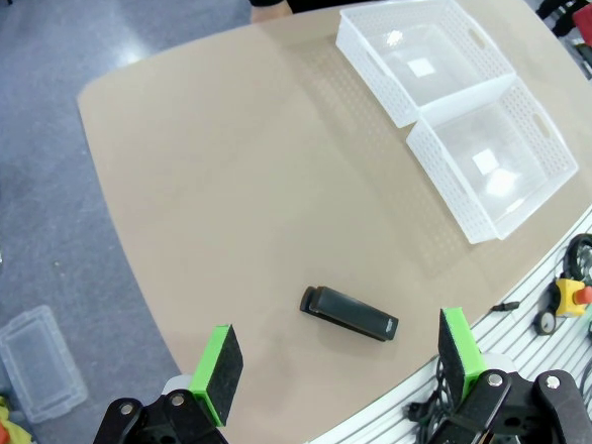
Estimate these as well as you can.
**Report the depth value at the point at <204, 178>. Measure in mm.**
475 mm.

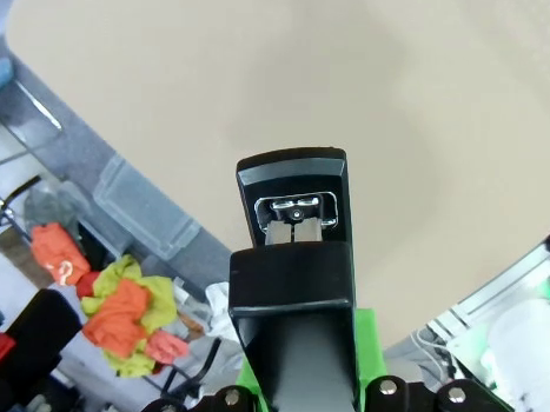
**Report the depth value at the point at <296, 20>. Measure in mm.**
351 mm.

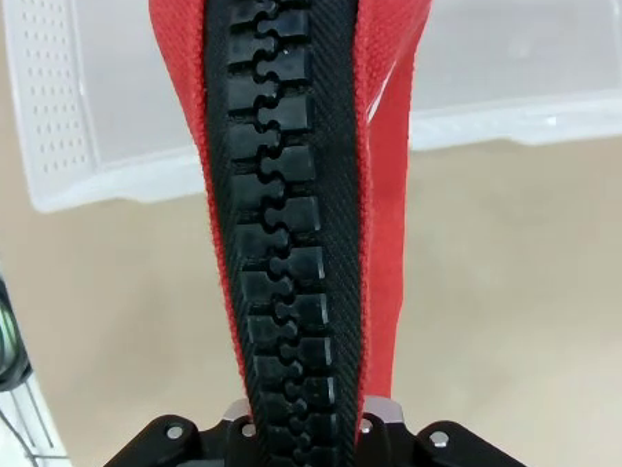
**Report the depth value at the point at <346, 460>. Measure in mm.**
81 mm.

